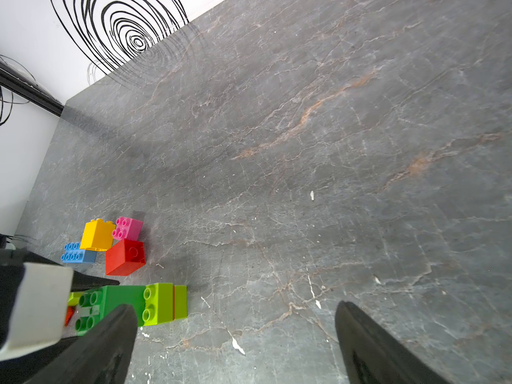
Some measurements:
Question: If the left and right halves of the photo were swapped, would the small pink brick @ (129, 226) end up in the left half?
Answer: no

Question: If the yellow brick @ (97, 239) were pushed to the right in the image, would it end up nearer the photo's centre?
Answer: yes

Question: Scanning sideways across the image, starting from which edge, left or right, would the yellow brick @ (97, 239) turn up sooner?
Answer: left

